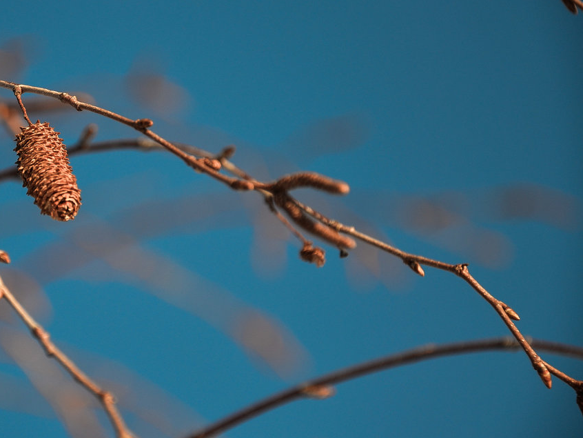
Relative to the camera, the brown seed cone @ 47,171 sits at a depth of 22.4 cm.
